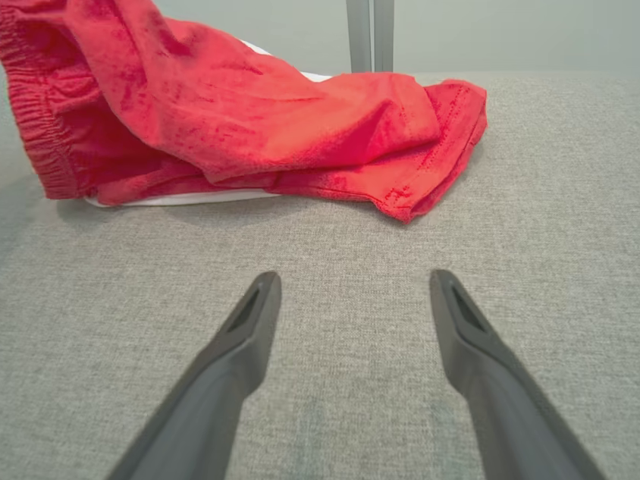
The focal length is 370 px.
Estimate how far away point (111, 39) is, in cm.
17.7
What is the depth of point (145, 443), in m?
0.059
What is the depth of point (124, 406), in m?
0.151
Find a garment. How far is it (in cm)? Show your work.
Pixel: (235, 109)
Endpoints: (7, 88), (486, 112)
Size in the image = sqrt((486 - 7)^2 + (112 - 88)^2) = 480 px
Physical size: about 26.3 cm
Distance = focal length * physical size / size in the image = 370 * 26.3 / 480 = 20.3 cm
